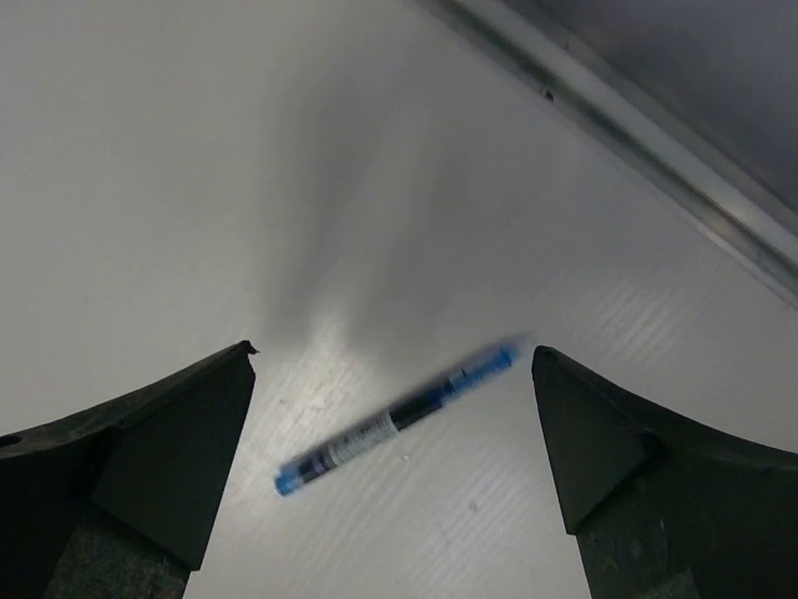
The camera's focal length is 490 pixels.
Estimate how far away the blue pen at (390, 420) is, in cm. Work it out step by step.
True size ≈ 12.5 cm
Opposite edges: (276, 486), (530, 340)
Apparent size = √((530 - 276)² + (486 - 340)²) = 293 px
Depth = focal length × true size / apparent size = 490 × 12.5 / 293 = 20.9 cm
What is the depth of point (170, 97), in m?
0.18
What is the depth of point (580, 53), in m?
0.19
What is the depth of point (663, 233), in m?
0.19
